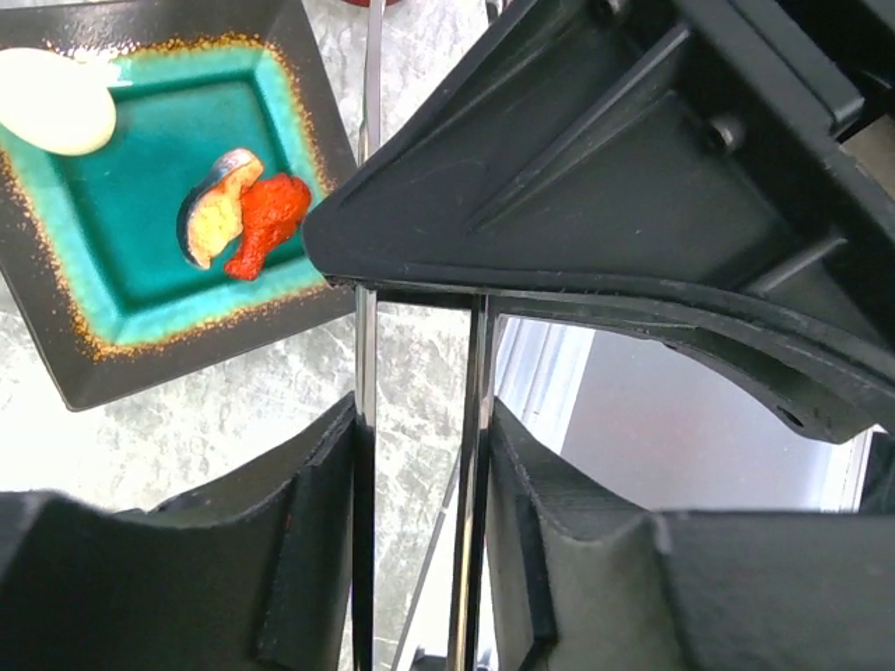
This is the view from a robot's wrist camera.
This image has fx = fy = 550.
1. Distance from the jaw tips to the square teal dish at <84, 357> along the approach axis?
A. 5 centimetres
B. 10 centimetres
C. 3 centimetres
B
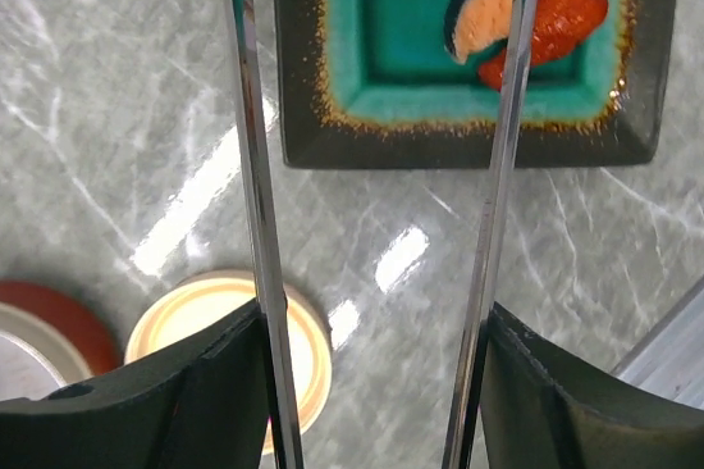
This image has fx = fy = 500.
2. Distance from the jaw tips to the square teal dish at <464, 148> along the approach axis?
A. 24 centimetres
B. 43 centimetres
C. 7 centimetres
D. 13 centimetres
D
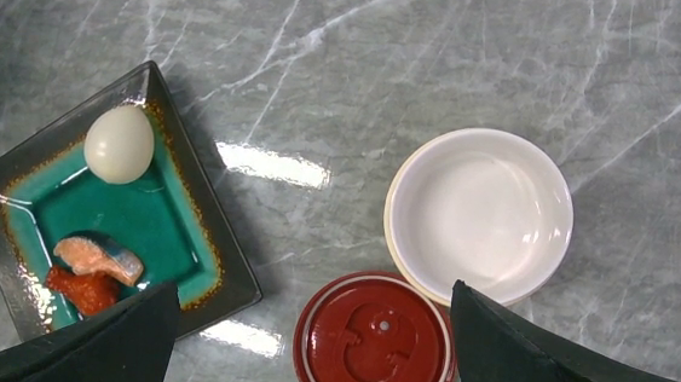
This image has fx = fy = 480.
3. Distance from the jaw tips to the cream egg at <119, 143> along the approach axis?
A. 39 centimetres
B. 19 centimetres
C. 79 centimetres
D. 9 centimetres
B
